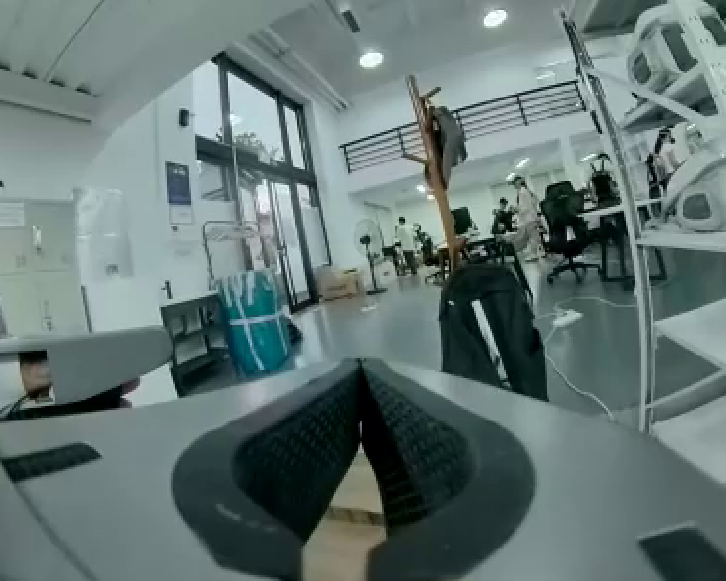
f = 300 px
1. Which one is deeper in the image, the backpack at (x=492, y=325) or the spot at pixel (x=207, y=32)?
The spot at pixel (x=207, y=32)
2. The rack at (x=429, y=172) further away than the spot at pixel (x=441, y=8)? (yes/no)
No
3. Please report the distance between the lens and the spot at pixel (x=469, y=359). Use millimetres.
746 millimetres
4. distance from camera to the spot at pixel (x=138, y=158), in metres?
2.249 metres
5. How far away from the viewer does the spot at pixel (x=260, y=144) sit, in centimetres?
437.4 centimetres
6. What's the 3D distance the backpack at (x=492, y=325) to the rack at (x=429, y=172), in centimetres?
47.8 centimetres
